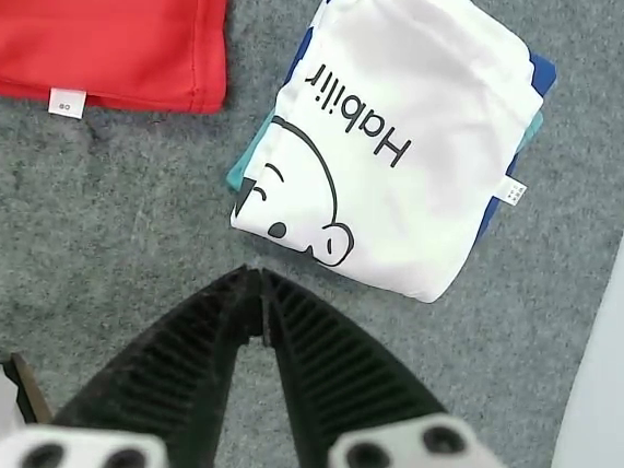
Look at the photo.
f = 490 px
Prompt: Tell me the distance from the camera to the point at x=226, y=243.
Response: roughly 0.299 m

Prompt: What is the distance between the camera and the point at x=287, y=127?
Response: roughly 0.260 m

Prompt: The point at x=537, y=337 is how far from the point at x=497, y=141?
Response: roughly 0.225 m

Prompt: Checking: how far is the point at x=287, y=127 from the point at x=541, y=372?
Response: roughly 0.338 m

Prompt: How far from the point at x=522, y=199 is the point at x=133, y=376?
Response: roughly 0.378 m

Prompt: Depth to the point at x=497, y=141, please.
Response: roughly 0.289 m

